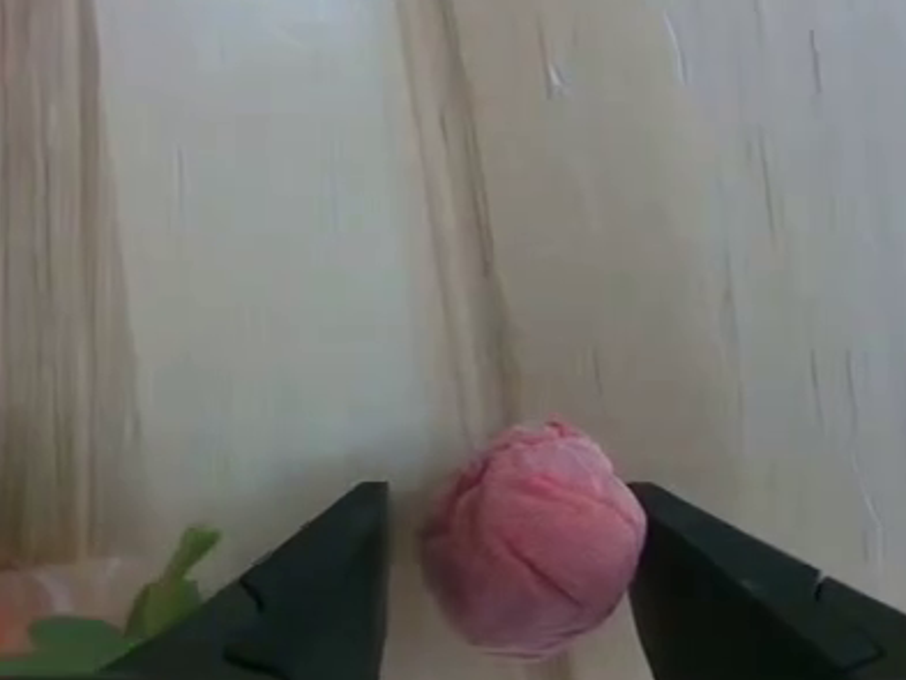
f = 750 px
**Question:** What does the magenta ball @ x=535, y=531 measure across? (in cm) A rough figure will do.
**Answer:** 3 centimeters or so.

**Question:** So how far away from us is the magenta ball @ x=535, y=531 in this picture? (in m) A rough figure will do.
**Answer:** The camera is 0.09 meters from the magenta ball @ x=535, y=531.

